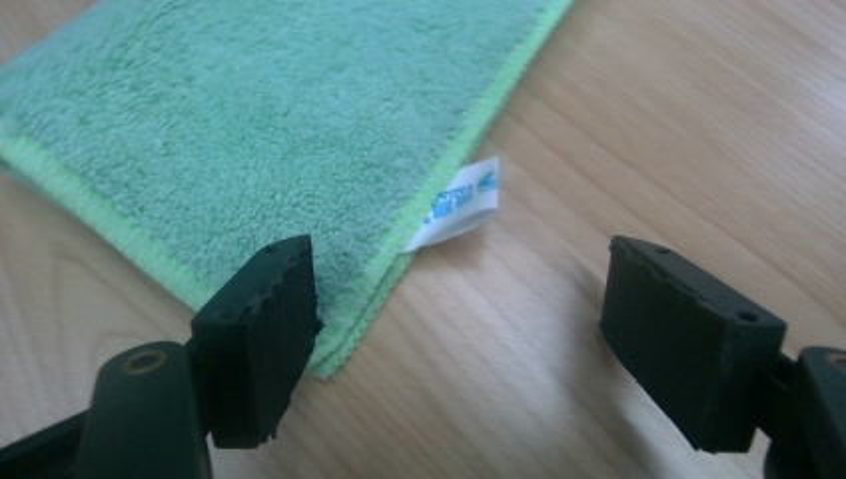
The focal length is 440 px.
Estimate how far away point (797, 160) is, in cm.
12.1
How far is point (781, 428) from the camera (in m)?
0.060
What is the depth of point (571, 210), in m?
0.117
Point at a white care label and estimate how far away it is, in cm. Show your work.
Pixel: (453, 204)
Edges: (419, 248), (500, 168)
Span in the image = √((500 − 419)² + (248 − 168)²) = 114 px
Physical span ≈ 2.6 cm
Distance from the camera = focal length × physical span / span in the image = 440 × 2.6 / 114 = 10.0 cm
